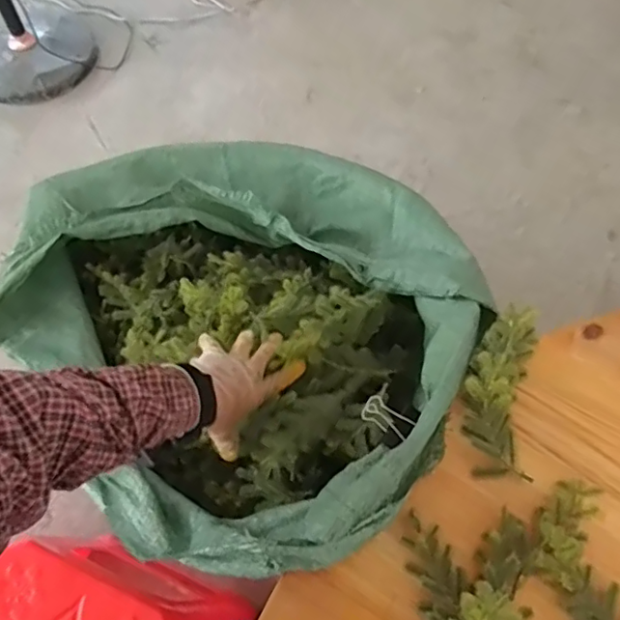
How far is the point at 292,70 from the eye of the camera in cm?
187.5

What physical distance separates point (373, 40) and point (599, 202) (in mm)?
886

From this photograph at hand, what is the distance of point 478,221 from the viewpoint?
1.624 m

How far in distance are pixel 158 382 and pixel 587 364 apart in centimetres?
43.8

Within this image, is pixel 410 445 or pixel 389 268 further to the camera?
pixel 389 268

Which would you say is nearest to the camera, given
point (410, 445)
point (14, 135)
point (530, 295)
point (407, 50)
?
point (410, 445)

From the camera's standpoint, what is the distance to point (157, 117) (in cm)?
177.5

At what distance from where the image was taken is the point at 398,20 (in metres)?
1.938

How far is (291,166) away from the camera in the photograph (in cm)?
89.6

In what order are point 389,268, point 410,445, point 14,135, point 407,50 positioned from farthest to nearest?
point 407,50
point 14,135
point 389,268
point 410,445

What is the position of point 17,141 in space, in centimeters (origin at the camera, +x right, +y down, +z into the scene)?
(-86.7, -50.0, 170.9)

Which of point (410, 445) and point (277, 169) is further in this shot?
point (277, 169)

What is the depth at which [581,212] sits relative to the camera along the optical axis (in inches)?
65.52

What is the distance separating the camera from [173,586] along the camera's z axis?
44.01 inches

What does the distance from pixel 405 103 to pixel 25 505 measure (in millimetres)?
1725

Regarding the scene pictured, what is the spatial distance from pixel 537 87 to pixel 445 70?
1.091ft

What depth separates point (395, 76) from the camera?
1.846 m

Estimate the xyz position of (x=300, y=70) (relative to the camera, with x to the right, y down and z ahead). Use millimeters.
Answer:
(-30, -784, 1879)

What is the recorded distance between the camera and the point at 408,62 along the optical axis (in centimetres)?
186.4

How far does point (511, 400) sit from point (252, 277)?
1.288 ft

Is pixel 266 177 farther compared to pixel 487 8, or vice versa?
pixel 487 8

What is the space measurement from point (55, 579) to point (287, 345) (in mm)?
467

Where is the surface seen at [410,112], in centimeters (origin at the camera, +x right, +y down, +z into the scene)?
(31.7, -62.1, 181.0)
